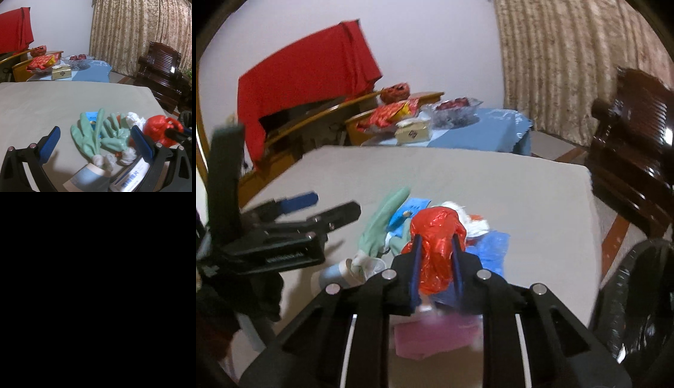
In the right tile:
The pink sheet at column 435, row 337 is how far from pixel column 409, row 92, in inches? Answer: About 59.7 in.
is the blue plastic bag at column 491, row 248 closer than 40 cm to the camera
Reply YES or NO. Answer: YES.
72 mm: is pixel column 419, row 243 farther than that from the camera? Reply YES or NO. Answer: YES.
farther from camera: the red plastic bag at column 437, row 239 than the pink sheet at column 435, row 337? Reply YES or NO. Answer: NO.
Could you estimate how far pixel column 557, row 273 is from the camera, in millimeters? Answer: Roughly 185 mm.
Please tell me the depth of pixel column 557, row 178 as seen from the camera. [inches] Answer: Looks like 13.3 in.
